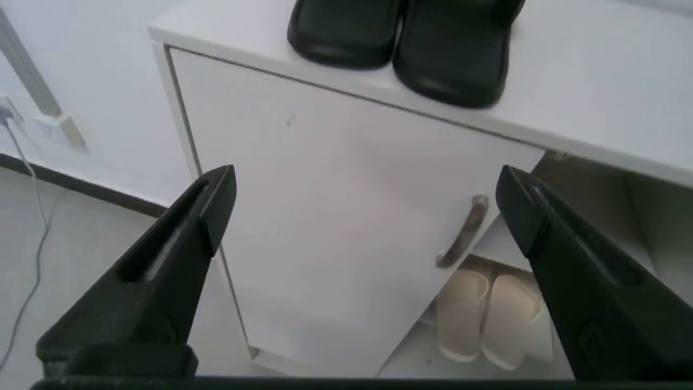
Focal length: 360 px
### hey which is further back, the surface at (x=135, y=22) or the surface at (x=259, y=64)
The surface at (x=135, y=22), by depth.

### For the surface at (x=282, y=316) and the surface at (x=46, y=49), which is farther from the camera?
It's the surface at (x=46, y=49).

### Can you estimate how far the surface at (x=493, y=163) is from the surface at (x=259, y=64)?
About 19.3 centimetres, straight-line.

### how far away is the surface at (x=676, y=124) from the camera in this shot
I'd estimate 29.8 centimetres.

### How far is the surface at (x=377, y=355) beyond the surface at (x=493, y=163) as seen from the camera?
Close to 38.3 centimetres.

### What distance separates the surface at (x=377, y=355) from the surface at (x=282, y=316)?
Close to 19.5 centimetres.

